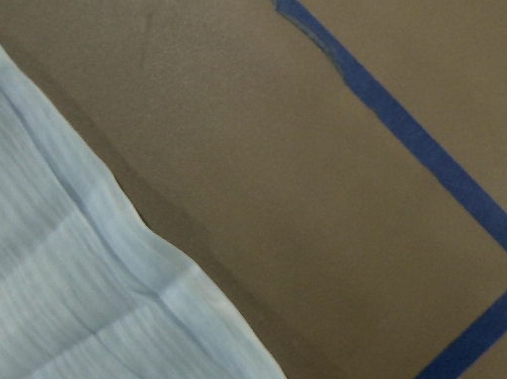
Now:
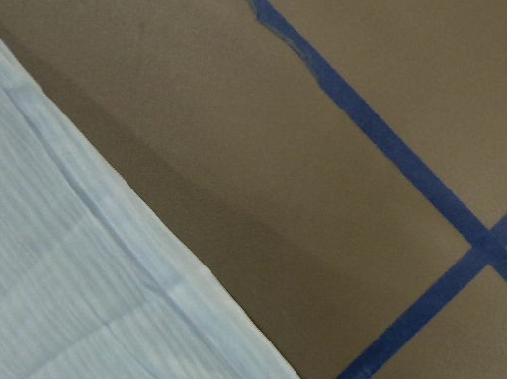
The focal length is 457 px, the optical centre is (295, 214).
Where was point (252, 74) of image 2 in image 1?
[269, 69]
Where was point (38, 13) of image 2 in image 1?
[37, 1]
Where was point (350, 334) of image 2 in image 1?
[377, 374]
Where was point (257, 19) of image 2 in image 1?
[277, 10]
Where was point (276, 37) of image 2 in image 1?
[297, 30]
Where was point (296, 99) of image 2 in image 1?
[319, 97]
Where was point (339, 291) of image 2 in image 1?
[365, 322]
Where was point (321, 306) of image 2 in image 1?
[343, 339]
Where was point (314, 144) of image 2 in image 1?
[338, 148]
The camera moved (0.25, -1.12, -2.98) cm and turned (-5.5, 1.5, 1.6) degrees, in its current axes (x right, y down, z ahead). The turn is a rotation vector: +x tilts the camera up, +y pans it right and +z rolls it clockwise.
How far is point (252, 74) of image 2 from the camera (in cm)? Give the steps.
Same point in image 1: (269, 69)
Lens distortion: small
With the camera's turn undone = (269, 69) rotated by (5.5, -1.5, -1.6) degrees = (251, 20)
Disparity in y = 20 - 74 = -54 px
Pixels from centre = 20 - 214 = -194 px
Depth = (focal length * move down - pixels from centre * move ahead) / disparity = (457 * (-1.12) - (-194) * (-2.98)) / (-54) = (-511.84 - 578.12) / (-54) = -1089.96 / (-54) = 20.2 cm
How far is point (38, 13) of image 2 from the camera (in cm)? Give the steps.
Same point in image 1: (37, 1)
Lens distortion: small
With the camera's turn undone = (37, 1) rotated by (5.5, -1.5, -1.6) degrees = (0, -51)
Disparity in y = -51 - 13 = -64 px
Pixels from centre = -51 - 214 = -265 px
Depth = (focal length * move down - pixels from centre * move ahead) / disparity = (457 * (-1.12) - (-265) * (-2.98)) / (-64) = (-511.84 - 789.7) / (-64) = -1301.54 / (-64) = 20.3 cm
